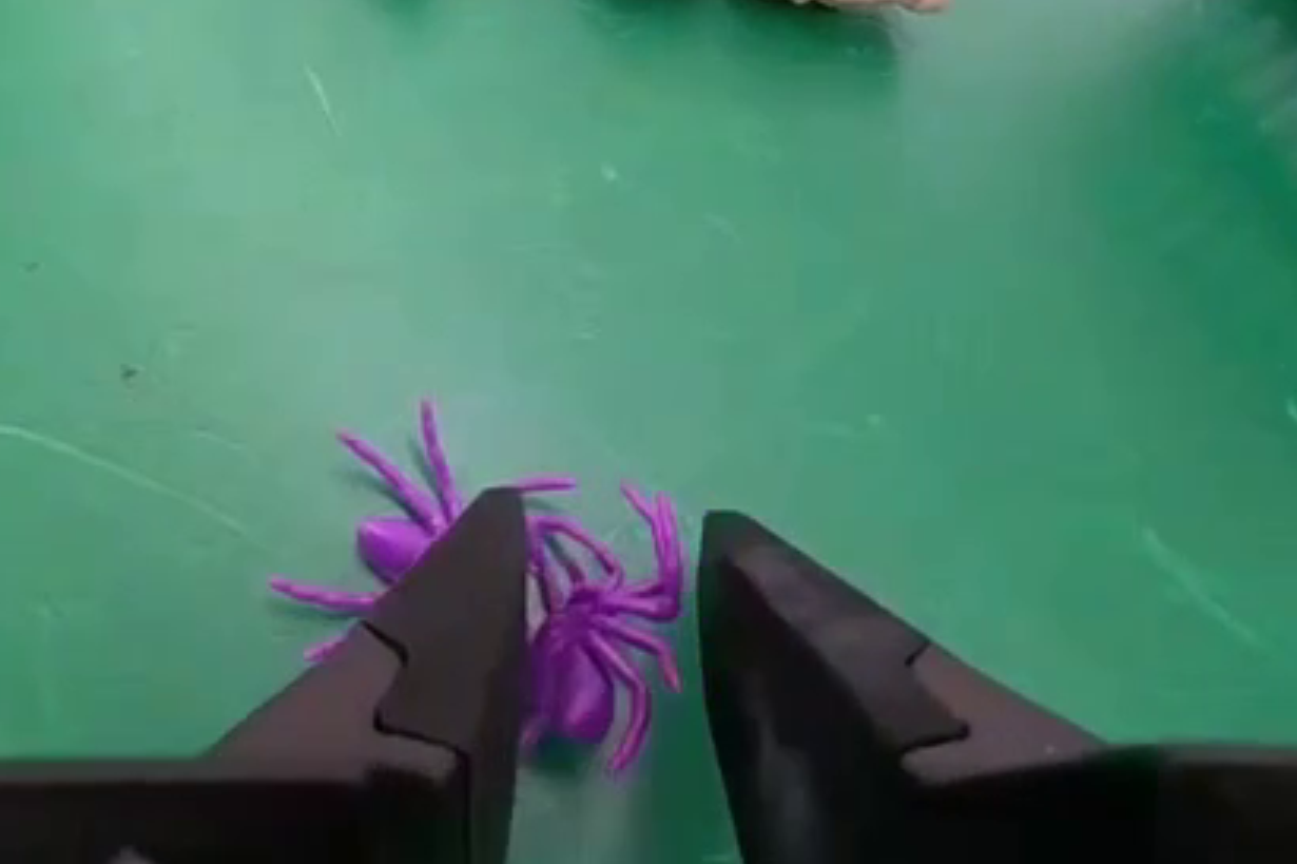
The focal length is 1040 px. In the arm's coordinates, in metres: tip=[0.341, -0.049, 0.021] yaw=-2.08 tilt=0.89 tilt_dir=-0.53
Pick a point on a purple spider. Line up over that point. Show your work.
Purple spider: pixel (593, 637)
Going straight down, the gripper lands at: (604, 570)
Gap right in the image ≈ -0.001 m
Gap up in the image ≈ -0.008 m
Image right, in the arm's axes = (cos(yaw), sin(yaw)) = (cos(-2.08), sin(-2.08)) = (-0.487, -0.873)
Image up, in the arm's axes = (-sin(yaw), cos(yaw)) = (0.873, -0.487)
Move = gap right × image right + gap up × image up = -0.001 × (-0.487, -0.873) + (-0.008) × (0.873, -0.487) = (-0.006, 0.005) m
Target = tip + move = (0.341, -0.049) + (-0.006, 0.005) = (0.335, -0.044) m
Length of the move = √((-0.006)² + 0.005²) = 0.008 m
Lined up to begin with (within 0.02 m)? 0.008 < 0.02, so yes
